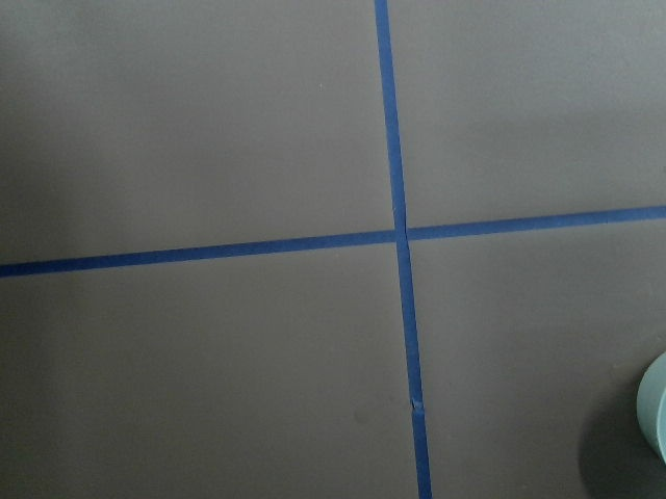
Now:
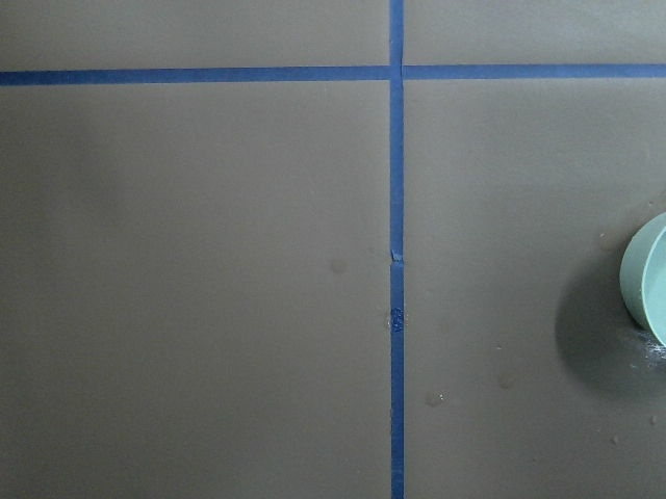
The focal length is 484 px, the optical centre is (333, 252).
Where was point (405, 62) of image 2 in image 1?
[409, 226]
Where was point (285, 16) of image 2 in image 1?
[297, 194]
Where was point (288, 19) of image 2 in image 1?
[300, 196]
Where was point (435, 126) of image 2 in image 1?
[442, 280]
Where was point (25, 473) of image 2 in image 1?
out of view
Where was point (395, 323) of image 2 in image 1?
[421, 468]
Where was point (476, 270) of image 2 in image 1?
[494, 413]
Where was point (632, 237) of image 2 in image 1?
[644, 371]
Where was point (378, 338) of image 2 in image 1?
[405, 484]
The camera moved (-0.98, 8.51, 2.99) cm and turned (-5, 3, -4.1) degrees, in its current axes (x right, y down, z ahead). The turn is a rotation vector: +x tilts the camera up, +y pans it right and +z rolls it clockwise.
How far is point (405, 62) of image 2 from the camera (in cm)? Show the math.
In image 1: (409, 226)
Lens distortion: small
Corrected for the turn = (409, 226) rotated by (5, -3, 4.1) degrees = (387, 188)
Parallax in y = 188 - 62 = 126 px
Pixels from centre = 188 - 252 = -64 px
Depth = (focal length * move down - pixels from centre * move ahead) / parallax = (484 * 8.51 - (-64) * 2.99) / 126 = (4118.84 - (-191.36)) / 126 = 4310.2 / 126 = 34.2 cm
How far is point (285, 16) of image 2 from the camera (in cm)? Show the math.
In image 1: (297, 194)
Lens distortion: small
Corrected for the turn = (297, 194) rotated by (5, -3, 4.1) degrees = (277, 147)
Parallax in y = 147 - 16 = 131 px
Pixels from centre = 147 - 252 = -105 px
Depth = (focal length * move down - pixels from centre * move ahead) / parallax = (484 * 8.51 - (-105) * 2.99) / 131 = (4118.84 - (-313.95)) / 131 = 4432.79 / 131 = 33.8 cm
